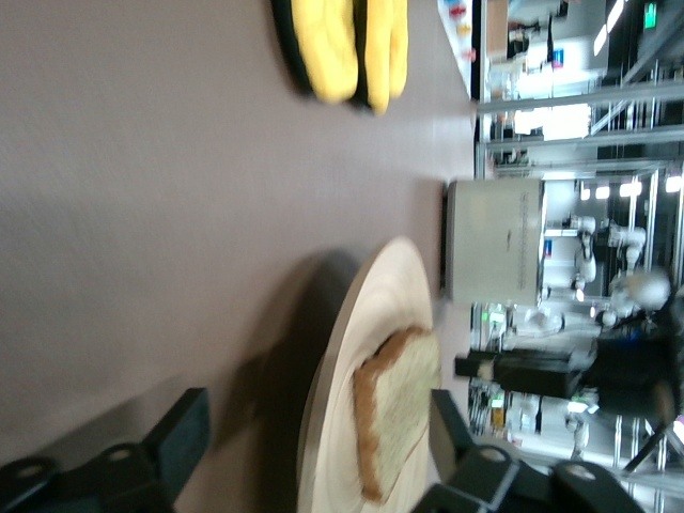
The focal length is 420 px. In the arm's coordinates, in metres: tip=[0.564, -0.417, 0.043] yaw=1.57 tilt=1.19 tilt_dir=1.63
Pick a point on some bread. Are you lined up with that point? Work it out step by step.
Bread: pixel (395, 379)
Spot straight below the gripper: (212, 401)
Gap right in the picture ≈ 0.164 m
Gap up in the picture ≈ -0.036 m, after correcting for the viewing angle (in raw pixels, the point is above the landing spot)
Picture right, in the arm's axes = (cos(yaw), sin(yaw)) = (cos(1.57), sin(1.57)) = (0.001, 1.000)
Picture up, in the arm's axes = (-sin(yaw), cos(yaw)) = (-1.000, 0.001)
Move = gap right * picture right + gap up * picture up = 0.164 * (0.001, 1.000) + (-0.036) * (-1.000, 0.001) = (0.036, 0.164) m
Target = tip + move = (0.564, -0.417) + (0.036, 0.164) = (0.600, -0.253) m
Length of the move = sqrt(0.036^2 + 0.164^2) = 0.168 m
Lined up (within 0.02 m)? 0.168 >= 0.02, so no
